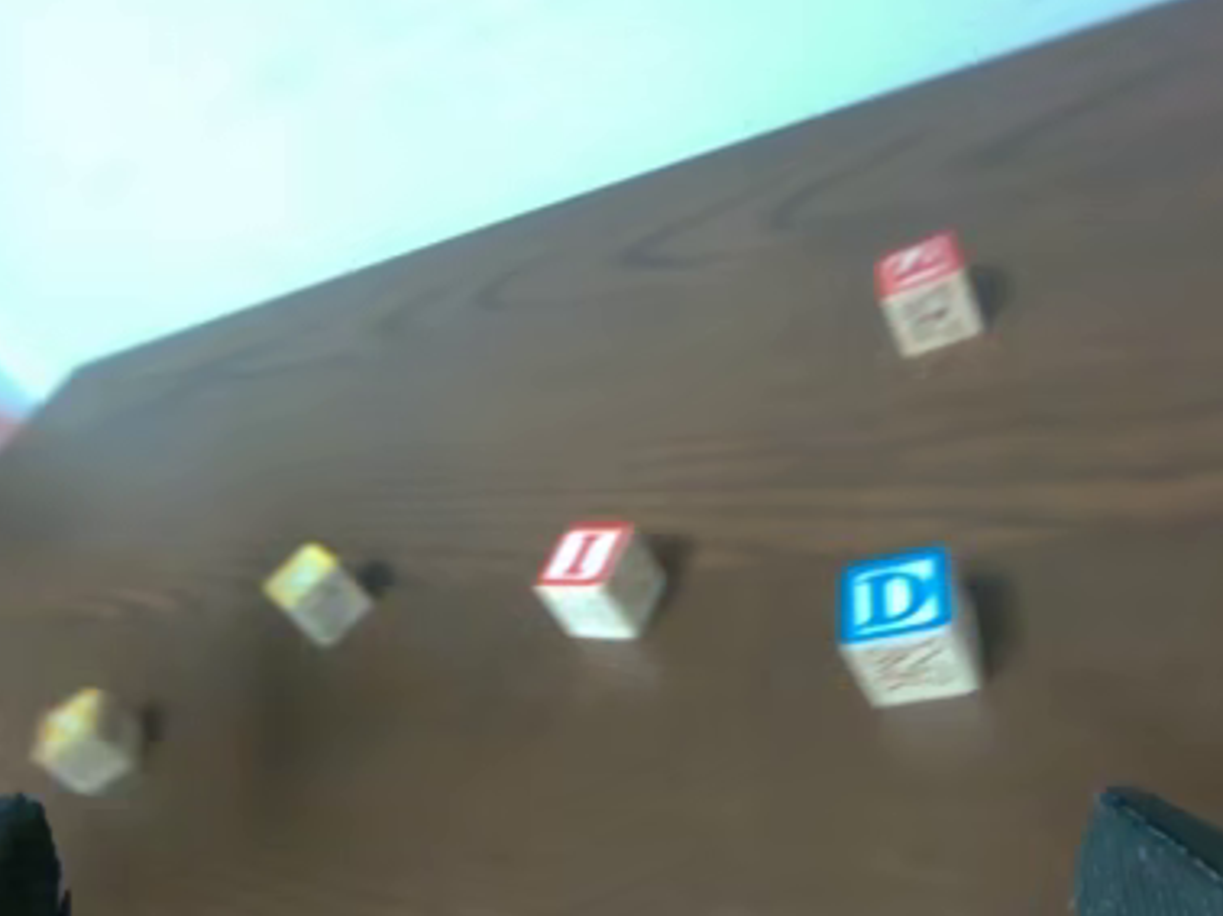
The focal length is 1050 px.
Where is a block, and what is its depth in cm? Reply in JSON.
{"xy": [910, 642], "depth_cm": 28.1}
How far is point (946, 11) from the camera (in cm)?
56.5
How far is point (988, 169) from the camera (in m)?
0.469
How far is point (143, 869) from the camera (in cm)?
42.2
